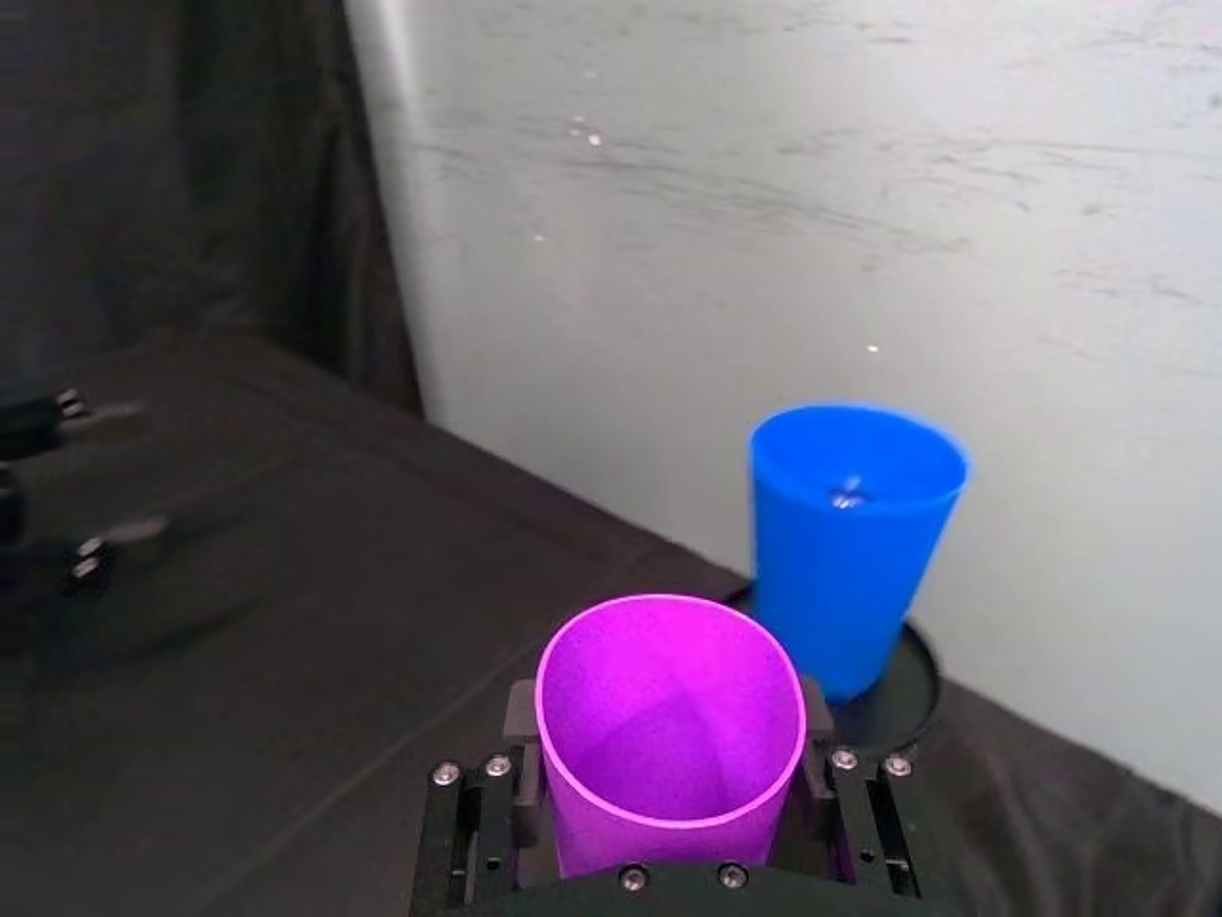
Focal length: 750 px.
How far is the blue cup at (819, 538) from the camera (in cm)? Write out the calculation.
Physical span ≈ 5.3 cm
Opposite edges: (750, 509), (921, 581)
Span in pixels = sqrt((921 - 750)^2 + (581 - 509)^2) = 186 px
Distance from the camera = focal length * physical span / span in pixels = 750 * 5.3 / 186 = 21.4 cm
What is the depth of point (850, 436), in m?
0.254
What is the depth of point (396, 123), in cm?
93.5
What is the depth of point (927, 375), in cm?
62.8
